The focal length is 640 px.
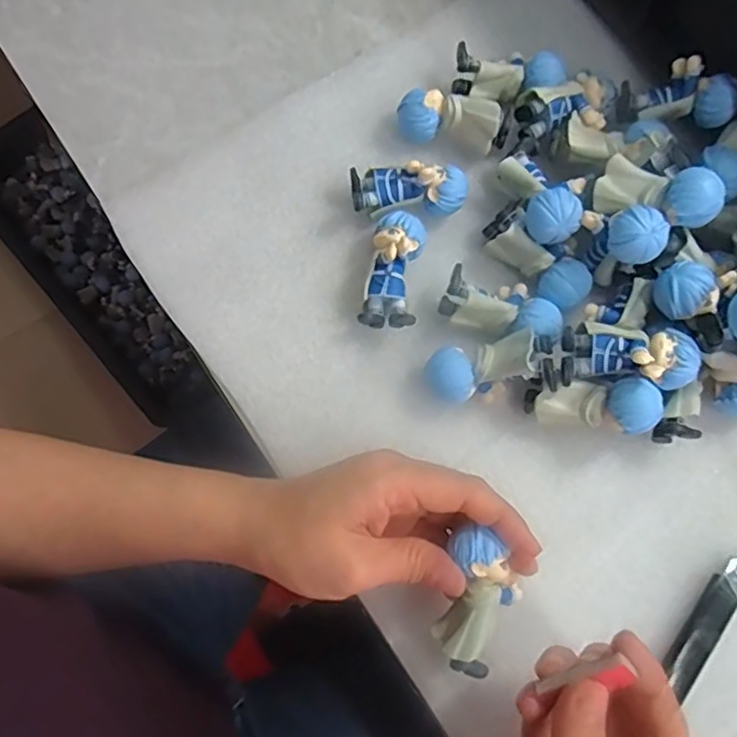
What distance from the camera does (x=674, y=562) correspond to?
32.2 cm

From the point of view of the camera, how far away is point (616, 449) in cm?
33.4

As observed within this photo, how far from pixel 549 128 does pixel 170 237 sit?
21.9 cm

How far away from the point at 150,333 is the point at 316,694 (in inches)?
28.12

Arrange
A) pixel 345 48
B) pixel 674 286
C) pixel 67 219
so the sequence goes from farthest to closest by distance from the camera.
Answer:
pixel 67 219
pixel 345 48
pixel 674 286

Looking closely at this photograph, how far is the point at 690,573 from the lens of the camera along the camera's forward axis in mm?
320

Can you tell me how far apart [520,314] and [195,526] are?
0.189 metres

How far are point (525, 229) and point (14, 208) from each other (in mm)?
1075

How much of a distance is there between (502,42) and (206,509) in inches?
13.11

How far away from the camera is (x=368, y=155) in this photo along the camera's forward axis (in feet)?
1.220

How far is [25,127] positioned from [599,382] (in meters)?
1.122

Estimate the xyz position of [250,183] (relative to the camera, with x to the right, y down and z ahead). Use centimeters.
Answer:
(-6.7, -10.5, 36.2)

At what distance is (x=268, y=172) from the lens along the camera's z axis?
1.197ft

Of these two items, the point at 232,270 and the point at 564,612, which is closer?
the point at 564,612

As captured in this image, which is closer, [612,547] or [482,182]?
[612,547]

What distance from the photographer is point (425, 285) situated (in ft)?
1.155

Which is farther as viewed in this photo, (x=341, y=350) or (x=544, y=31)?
(x=544, y=31)

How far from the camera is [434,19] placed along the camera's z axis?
1.282 feet

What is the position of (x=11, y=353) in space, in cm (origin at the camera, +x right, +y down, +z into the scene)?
(-68.0, -2.9, 121.5)

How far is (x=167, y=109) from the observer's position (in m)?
0.375

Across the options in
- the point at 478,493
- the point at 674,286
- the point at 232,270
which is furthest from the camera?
the point at 232,270

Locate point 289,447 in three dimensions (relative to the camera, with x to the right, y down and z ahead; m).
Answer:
(-0.041, 0.041, 0.329)

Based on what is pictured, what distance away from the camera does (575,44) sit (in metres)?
0.410
